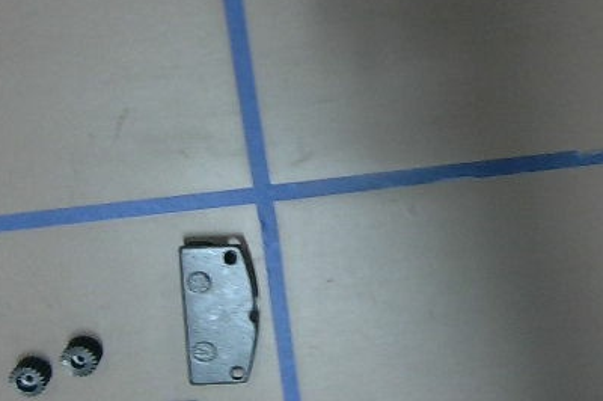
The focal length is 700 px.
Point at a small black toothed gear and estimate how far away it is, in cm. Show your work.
Pixel: (30, 374)
Opposite edges: (19, 393), (42, 359)
Span in the image = √((42 - 19)² + (393 - 359)²) = 41 px
True span ≈ 2.3 cm
Distance = focal length · true span / span in the image = 700 · 2.3 / 41 = 39.3 cm
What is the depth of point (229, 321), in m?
0.406
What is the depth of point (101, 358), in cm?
42.0
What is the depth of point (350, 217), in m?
0.399
